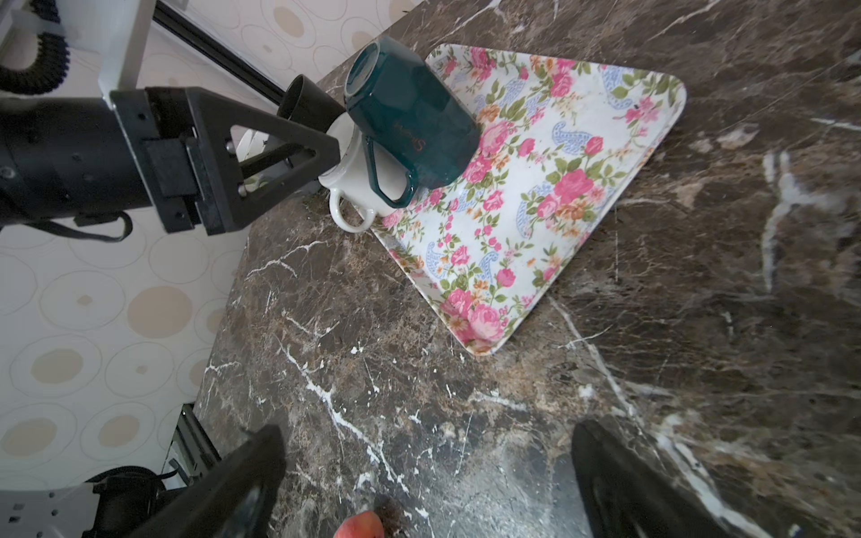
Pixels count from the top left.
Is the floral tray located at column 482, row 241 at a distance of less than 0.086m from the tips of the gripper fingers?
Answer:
no
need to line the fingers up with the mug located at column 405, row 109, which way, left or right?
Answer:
left
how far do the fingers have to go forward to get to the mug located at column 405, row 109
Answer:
roughly 207mm
